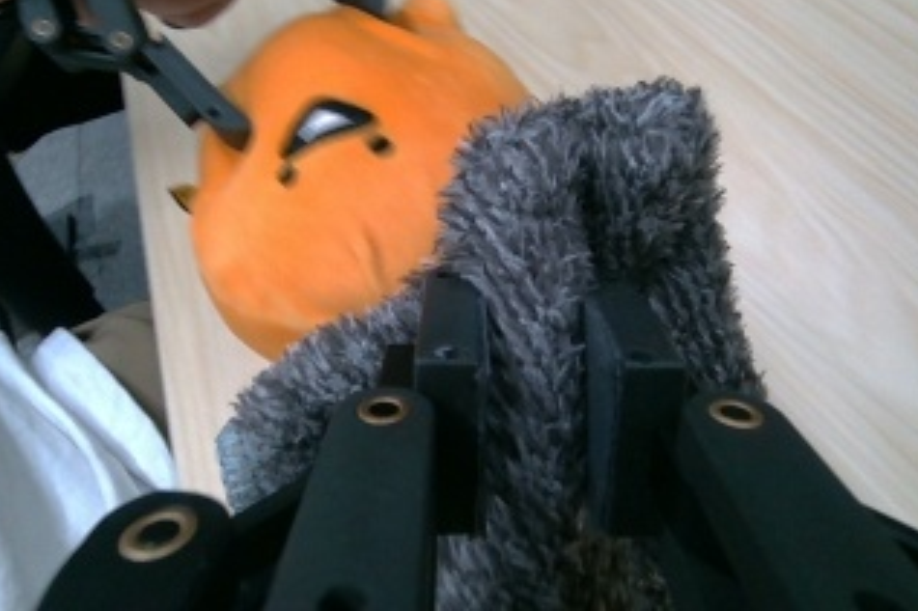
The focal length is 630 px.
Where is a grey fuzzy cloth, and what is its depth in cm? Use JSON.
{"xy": [580, 198], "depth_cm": 9.2}
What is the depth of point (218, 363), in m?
0.27
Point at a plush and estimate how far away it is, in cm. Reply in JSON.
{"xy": [363, 91], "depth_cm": 18.1}
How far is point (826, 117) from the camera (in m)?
0.26
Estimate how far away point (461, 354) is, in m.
0.07
